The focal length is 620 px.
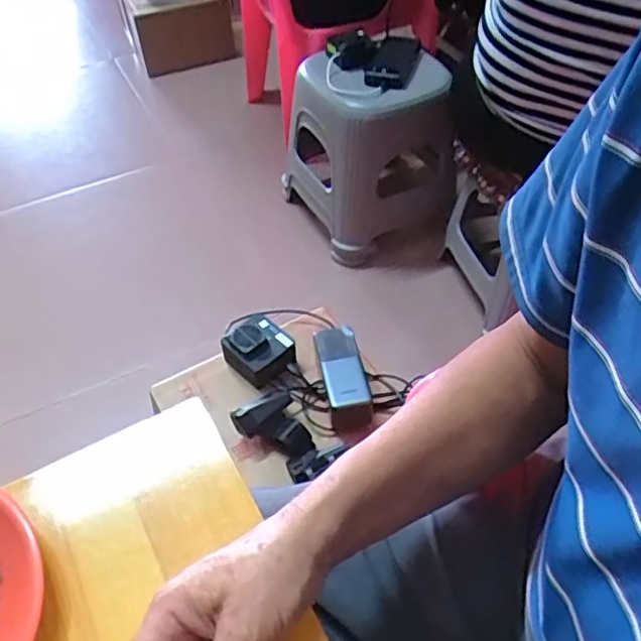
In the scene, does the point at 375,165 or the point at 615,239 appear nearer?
the point at 615,239

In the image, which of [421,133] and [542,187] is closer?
[542,187]

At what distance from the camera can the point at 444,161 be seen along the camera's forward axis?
1.263m

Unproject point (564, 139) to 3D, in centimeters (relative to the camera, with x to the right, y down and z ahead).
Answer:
(14.7, -10.9, 37.0)

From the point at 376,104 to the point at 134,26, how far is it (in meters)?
1.229

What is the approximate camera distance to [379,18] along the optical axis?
129.4cm

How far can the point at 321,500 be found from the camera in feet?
1.164

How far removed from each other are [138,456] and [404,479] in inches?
7.88

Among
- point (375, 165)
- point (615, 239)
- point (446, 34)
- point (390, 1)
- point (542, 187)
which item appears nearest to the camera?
point (615, 239)

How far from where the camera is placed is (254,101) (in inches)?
67.68

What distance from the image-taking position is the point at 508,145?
1015 millimetres

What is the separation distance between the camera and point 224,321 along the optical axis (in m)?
2.115

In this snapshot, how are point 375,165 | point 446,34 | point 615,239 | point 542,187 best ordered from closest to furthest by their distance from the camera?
1. point 615,239
2. point 542,187
3. point 375,165
4. point 446,34

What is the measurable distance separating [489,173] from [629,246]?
0.790 metres

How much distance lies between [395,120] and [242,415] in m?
0.672

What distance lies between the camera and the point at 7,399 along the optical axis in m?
1.737

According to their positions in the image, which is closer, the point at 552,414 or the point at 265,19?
the point at 552,414

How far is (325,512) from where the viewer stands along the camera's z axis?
352 mm

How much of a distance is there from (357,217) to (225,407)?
0.558 metres

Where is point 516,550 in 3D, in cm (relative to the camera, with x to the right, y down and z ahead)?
(15.7, 18.4, 49.3)

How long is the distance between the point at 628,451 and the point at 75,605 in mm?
347

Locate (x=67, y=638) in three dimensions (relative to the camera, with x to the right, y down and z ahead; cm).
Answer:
(-16.0, 20.1, 38.8)

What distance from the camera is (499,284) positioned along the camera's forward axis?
110.0 centimetres
